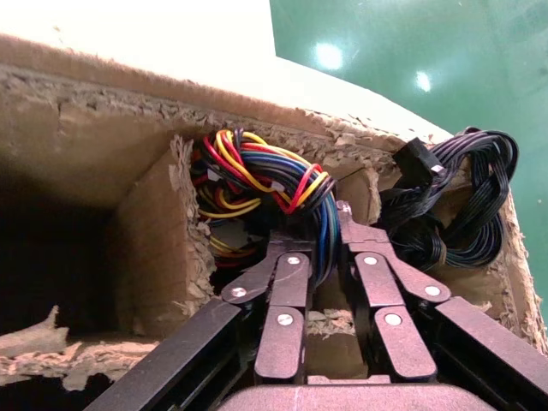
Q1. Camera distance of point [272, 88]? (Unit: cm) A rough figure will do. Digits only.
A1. 16

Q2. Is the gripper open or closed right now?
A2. The gripper's jaws are partly open, with a gap between them.

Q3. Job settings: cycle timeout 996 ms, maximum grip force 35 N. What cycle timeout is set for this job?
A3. The cycle timeout is set to 996 ms.

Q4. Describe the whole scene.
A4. A dark metal gripper reaches into a worn brown cardboard container with torn edges and separate compartments. Coiled wires sit around its fingertips and at the right, while the compartment on the left is dark with no wires visible. A shiny green surface shows in the background.

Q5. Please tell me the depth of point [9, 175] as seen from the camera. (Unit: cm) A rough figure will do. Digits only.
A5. 17

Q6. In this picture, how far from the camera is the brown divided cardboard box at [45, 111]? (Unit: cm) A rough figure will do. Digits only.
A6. 13

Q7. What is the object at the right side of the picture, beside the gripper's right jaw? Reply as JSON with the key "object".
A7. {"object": "bundle of black cables"}

